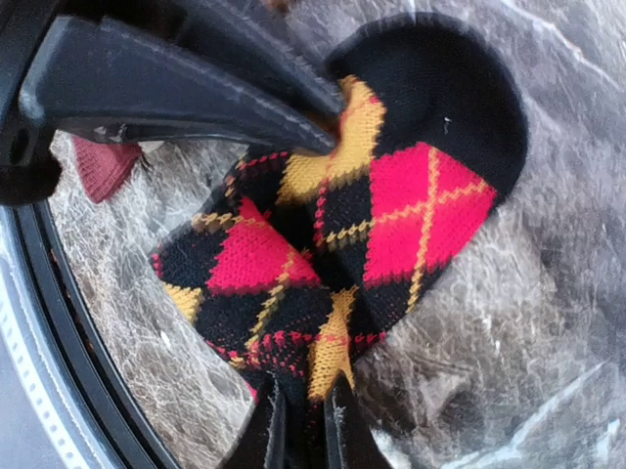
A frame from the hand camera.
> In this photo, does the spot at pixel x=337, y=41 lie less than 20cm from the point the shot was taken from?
Yes
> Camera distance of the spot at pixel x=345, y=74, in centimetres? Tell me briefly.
About 9.7cm.
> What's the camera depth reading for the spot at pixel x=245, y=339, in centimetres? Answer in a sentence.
The spot at pixel x=245, y=339 sits about 8.2cm away.
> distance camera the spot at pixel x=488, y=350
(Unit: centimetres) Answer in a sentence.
I'd estimate 9.3cm.
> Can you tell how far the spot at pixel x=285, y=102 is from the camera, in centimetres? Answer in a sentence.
The spot at pixel x=285, y=102 sits about 9.1cm away.
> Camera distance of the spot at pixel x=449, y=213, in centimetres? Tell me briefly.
8.9cm or so.
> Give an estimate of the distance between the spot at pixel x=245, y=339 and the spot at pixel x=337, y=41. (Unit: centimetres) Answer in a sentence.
It comes to 10.6cm.
